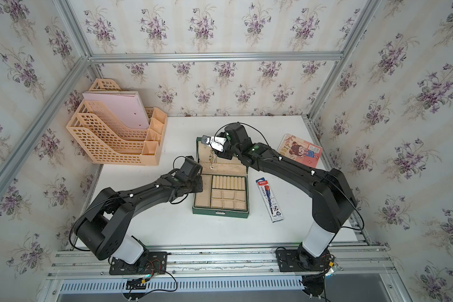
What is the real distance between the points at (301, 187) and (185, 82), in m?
0.805
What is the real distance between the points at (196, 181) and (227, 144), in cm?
19.8
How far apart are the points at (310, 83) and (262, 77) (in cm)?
26.8
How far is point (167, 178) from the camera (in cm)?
64.6
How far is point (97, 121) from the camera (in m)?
0.893
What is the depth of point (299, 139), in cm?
112.3
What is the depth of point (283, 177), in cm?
67.8
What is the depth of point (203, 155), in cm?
90.4
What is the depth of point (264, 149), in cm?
63.4
